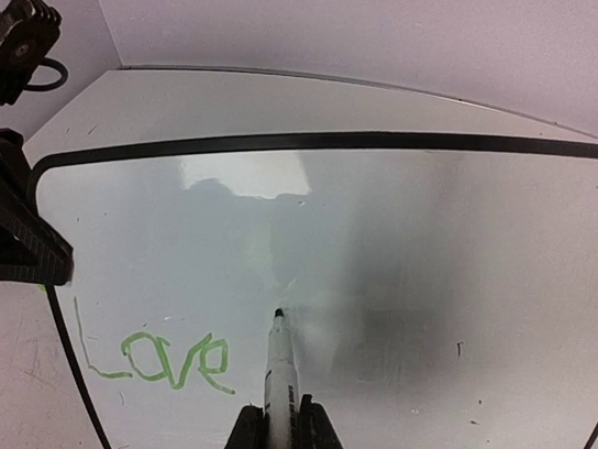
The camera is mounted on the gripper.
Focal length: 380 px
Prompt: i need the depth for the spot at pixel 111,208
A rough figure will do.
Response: 14 centimeters

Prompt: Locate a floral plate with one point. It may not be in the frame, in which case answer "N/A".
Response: N/A

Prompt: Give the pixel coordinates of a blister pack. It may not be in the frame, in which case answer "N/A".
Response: N/A

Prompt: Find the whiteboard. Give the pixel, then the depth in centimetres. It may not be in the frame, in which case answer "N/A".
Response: 431,252, 13 centimeters

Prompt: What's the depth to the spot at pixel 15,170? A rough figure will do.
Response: 15 centimeters

